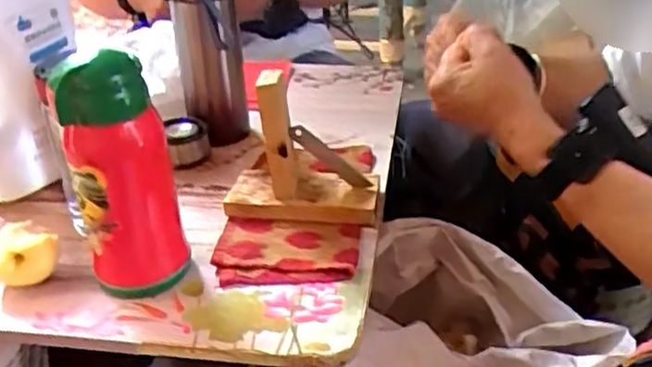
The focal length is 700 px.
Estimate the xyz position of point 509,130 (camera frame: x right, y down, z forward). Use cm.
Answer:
(14.6, -4.2, 55.4)

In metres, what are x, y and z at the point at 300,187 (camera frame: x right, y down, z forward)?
(-0.026, 0.004, 0.699)

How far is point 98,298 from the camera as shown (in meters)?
0.594

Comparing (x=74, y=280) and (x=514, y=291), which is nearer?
(x=74, y=280)

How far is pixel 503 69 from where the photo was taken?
0.569m

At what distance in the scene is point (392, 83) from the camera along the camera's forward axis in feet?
3.182

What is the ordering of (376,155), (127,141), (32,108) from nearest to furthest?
(127,141), (32,108), (376,155)

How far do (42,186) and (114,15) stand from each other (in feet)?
1.821

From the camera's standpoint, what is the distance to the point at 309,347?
1.765 feet

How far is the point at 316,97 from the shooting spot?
3.154 feet

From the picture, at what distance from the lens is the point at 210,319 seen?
22.09 inches

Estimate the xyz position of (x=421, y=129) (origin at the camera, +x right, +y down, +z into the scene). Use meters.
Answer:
(0.174, -0.098, 1.263)

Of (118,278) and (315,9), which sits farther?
(315,9)

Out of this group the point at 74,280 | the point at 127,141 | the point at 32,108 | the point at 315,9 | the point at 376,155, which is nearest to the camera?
the point at 127,141

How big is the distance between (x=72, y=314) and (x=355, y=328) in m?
0.233

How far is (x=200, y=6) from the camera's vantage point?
73.3cm

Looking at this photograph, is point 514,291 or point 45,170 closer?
point 45,170

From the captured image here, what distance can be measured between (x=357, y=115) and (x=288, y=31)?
0.385 meters

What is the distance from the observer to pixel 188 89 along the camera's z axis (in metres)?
0.790

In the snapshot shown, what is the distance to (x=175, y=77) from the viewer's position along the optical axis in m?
0.826

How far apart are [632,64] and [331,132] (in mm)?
362

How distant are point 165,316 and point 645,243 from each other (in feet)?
1.219

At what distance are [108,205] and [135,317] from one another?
0.318 feet
